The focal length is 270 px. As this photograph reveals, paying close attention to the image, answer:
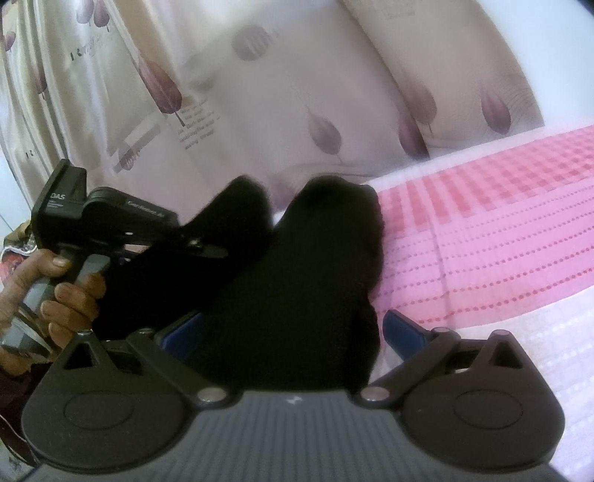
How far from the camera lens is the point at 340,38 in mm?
360

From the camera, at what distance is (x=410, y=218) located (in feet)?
0.93

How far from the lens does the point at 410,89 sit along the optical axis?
34.2 centimetres

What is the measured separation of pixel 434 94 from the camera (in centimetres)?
33.1

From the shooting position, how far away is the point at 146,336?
0.08m

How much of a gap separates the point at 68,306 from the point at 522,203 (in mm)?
401

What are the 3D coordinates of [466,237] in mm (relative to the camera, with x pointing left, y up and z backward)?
(-148, 7, -204)

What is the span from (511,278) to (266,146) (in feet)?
1.55

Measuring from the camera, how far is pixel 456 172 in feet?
1.05

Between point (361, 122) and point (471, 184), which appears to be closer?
point (471, 184)

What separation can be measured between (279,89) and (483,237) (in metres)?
0.42

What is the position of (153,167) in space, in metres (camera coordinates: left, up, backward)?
(0.354, 0.198, -0.614)

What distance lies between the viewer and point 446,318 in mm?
148

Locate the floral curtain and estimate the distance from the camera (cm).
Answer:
(260, 92), 45.6 cm

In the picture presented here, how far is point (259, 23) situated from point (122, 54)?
39.2 centimetres

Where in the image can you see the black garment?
(297, 281)

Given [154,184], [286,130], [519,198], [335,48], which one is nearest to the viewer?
[519,198]

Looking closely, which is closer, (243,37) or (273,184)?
(243,37)

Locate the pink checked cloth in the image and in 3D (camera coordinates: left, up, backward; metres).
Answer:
(482, 241), at (-0.153, 0.004, -0.186)

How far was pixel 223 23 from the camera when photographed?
0.39 metres
